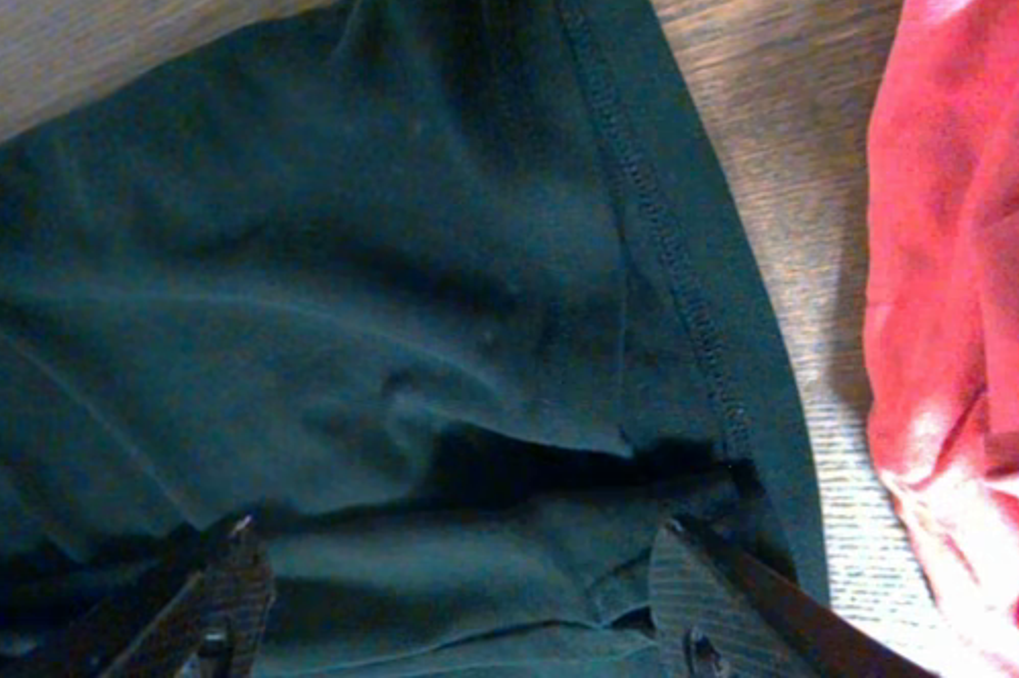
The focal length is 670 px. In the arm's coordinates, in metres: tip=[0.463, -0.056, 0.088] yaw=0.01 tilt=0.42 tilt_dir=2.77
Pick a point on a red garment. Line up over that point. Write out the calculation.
Red garment: at (989, 313)
Going straight down, the gripper lands at: (589, 354)
Error right in the image ≈ 0.070 m
Error up in the image ≈ 0.031 m
Image right, in the arm's axes = (cos(yaw), sin(yaw)) = (cos(0.01), sin(0.01)) = (1.000, 0.010)
Image up, in the arm's axes = (-sin(yaw), cos(yaw)) = (-0.010, 1.000)
Move = error right * image right + error up * image up = 0.070 * (1.000, 0.010) + 0.031 * (-0.010, 1.000) = (0.070, 0.032) m
New position = tip + move = (0.463, -0.056) + (0.070, 0.032) = (0.533, -0.024) m
Length of the move = sqrt(0.070^2 + 0.032^2) = 0.077 m
Lined up already (within 0.02 m)? 0.077 >= 0.02, so no
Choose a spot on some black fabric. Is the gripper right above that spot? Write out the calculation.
Black fabric: at (335, 293)
Going straight down, the gripper lands at: (589, 354)
Error right in the image ≈ -0.075 m
Error up in the image ≈ 0.011 m
Image right, in the arm's axes = (cos(yaw), sin(yaw)) = (cos(0.01), sin(0.01)) = (1.000, 0.010)
Image up, in the arm's axes = (-sin(yaw), cos(yaw)) = (-0.010, 1.000)
Move = error right * image right + error up * image up = -0.075 * (1.000, 0.010) + 0.011 * (-0.010, 1.000) = (-0.075, 0.010) m
New position = tip + move = (0.463, -0.056) + (-0.075, 0.010) = (0.388, -0.046) m
Length of the move = sqrt((-0.075)^2 + 0.010^2) = 0.076 m
Lined up (within 0.02 m)? 0.076 >= 0.02, so no
